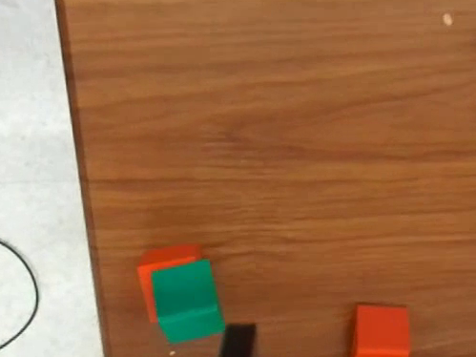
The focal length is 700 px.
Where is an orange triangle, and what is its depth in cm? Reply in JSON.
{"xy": [379, 338], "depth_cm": 38.4}
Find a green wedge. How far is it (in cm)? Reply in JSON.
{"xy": [187, 302], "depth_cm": 33.9}
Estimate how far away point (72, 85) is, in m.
0.35
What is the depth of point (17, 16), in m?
0.99
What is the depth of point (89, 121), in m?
0.35
